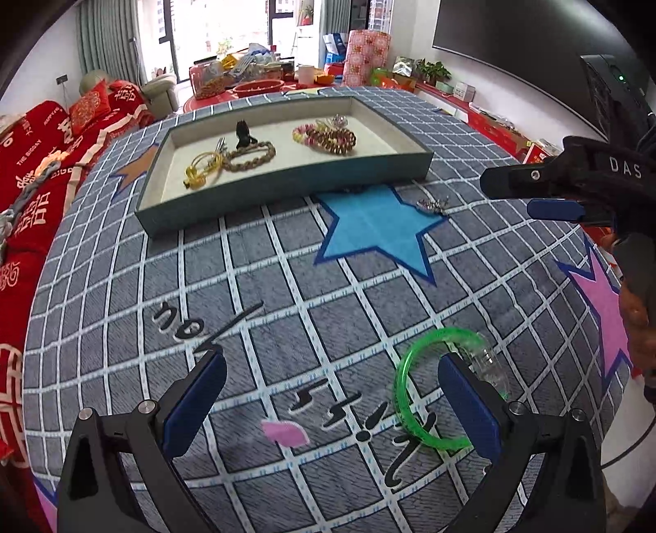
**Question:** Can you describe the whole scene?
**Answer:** A table in a bright living room is covered with a grey checked cloth decorated with stars, and a shallow tray holding bracelets and other small items rests on it. A black gripper with blue pads is close to a green ring near the front. Behind the table are a red-covered sofa, a window with curtains, a big screen on the wall and assorted household items.

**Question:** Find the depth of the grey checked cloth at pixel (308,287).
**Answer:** 16.7 cm

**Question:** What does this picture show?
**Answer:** A gripper reaches towards a green ring on a table with a grey checked cloth, where a tray of bracelets also sits.

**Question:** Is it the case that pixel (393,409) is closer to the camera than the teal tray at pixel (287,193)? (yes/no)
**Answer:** Yes

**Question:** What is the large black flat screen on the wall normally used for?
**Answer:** Watching shows and videos

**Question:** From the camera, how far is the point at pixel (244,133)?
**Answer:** 25.2 cm

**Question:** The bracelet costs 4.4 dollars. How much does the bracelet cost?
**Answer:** The bracelet costs 4.4 dollars.

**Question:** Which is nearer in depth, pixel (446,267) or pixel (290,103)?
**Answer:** Pixel (446,267)

